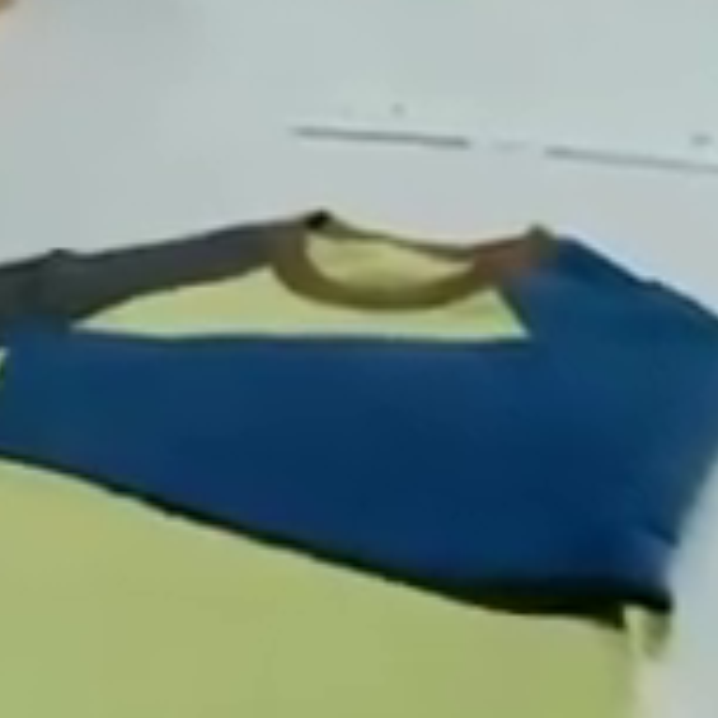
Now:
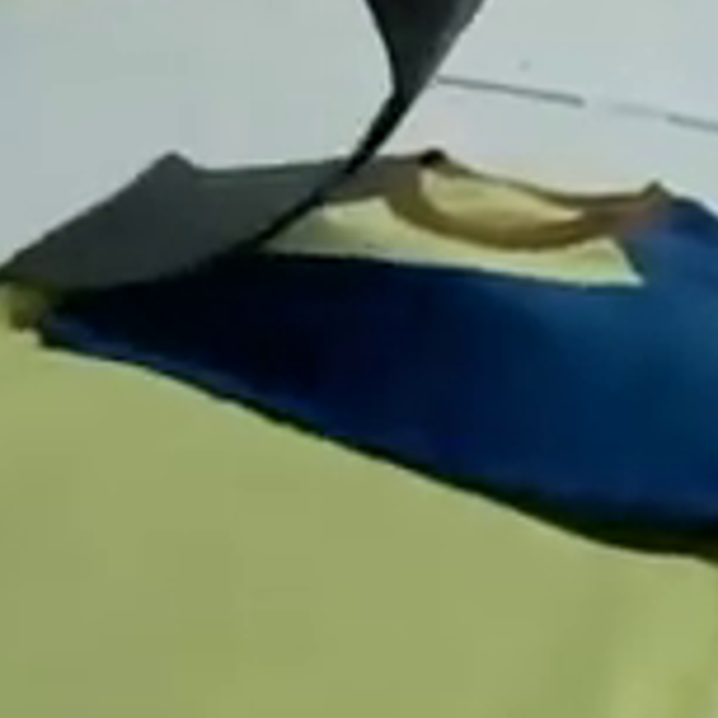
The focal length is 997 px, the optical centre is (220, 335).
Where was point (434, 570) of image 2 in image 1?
[327, 654]
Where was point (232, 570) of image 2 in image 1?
[135, 669]
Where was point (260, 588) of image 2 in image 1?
[162, 686]
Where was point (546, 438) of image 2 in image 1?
[433, 510]
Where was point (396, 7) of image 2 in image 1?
moved
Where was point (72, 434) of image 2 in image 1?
out of view
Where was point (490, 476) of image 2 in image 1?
[379, 553]
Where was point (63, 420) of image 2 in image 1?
out of view
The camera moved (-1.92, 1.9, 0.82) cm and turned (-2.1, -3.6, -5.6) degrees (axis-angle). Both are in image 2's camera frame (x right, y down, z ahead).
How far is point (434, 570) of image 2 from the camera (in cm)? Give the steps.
In image 1: (327, 654)
Lens distortion: too large to triangulate
Estimated depth ≈ 26.2 cm
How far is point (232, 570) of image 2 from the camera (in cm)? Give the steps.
In image 1: (135, 669)
Lens distortion: too large to triangulate
Estimated depth ≈ 27.6 cm
